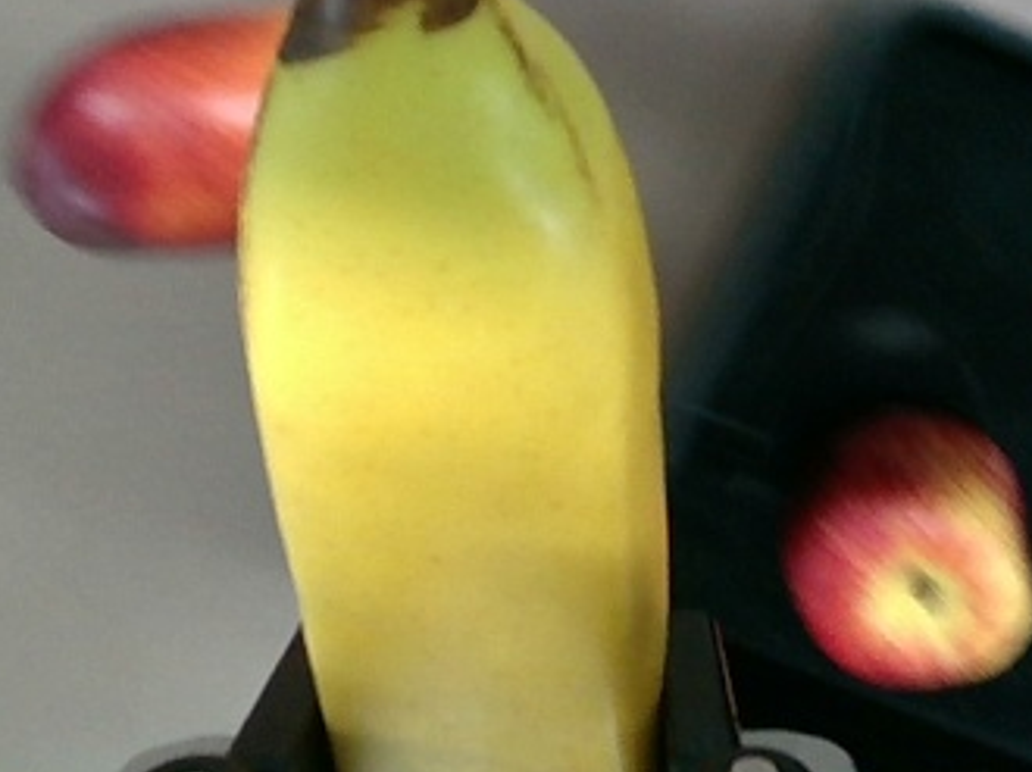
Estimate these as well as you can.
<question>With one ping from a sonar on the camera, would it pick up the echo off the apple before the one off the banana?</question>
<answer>No</answer>
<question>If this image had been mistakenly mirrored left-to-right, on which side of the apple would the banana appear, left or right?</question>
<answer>Right</answer>
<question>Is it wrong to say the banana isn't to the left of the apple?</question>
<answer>Yes</answer>
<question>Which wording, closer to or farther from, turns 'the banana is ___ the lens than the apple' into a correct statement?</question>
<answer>Closer to</answer>
